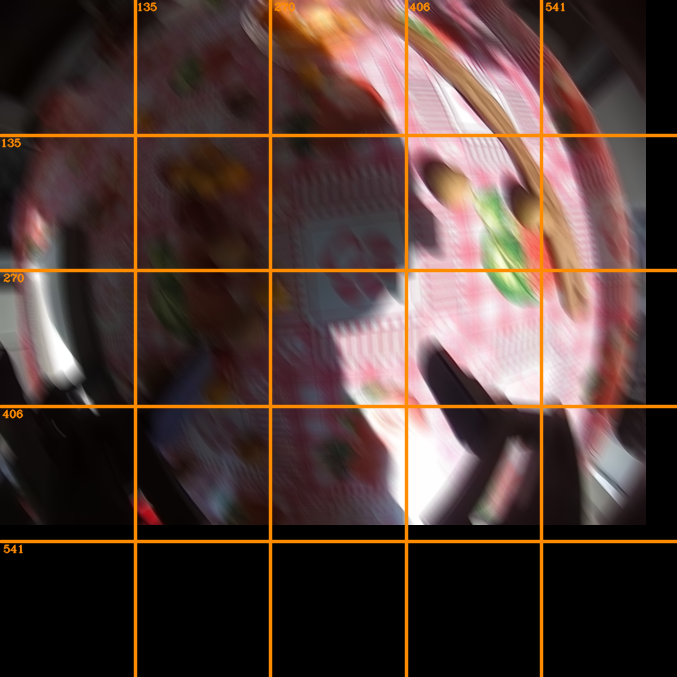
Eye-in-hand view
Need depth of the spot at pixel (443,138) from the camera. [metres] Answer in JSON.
{"estimate_m": 0.144}
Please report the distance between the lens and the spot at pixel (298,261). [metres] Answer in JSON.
{"estimate_m": 0.157}
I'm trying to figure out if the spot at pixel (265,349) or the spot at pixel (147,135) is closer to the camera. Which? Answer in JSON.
{"estimate": "spot at pixel (265,349)"}
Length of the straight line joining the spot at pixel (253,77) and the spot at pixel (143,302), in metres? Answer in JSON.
{"estimate_m": 0.226}
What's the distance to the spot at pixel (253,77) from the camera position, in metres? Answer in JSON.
{"estimate_m": 0.169}
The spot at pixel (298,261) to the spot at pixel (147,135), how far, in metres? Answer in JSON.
{"estimate_m": 0.221}
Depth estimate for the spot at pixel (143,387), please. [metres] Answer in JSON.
{"estimate_m": 0.179}
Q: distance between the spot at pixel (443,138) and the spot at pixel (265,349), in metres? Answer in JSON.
{"estimate_m": 0.197}
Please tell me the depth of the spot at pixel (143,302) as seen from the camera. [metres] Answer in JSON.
{"estimate_m": 0.178}
